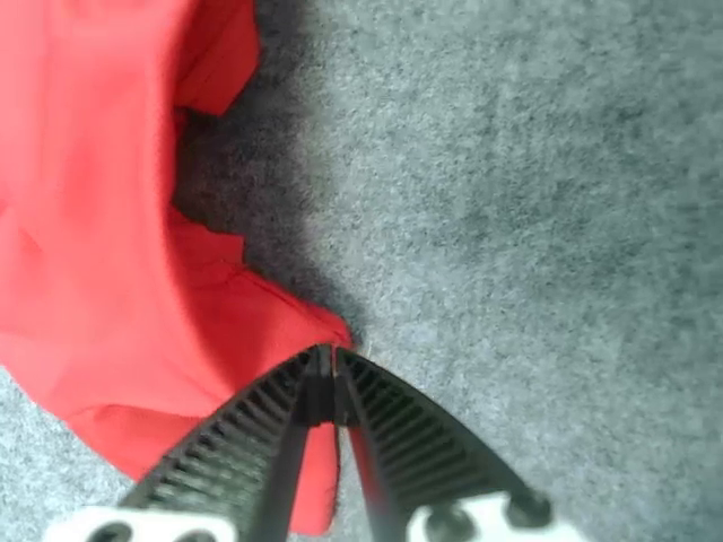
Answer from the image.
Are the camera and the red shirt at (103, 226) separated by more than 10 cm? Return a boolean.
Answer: true
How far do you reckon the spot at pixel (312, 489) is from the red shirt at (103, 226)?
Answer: about 12.0 cm
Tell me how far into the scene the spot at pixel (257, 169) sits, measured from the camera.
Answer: about 19.4 cm
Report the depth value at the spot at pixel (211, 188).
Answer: about 19.9 cm
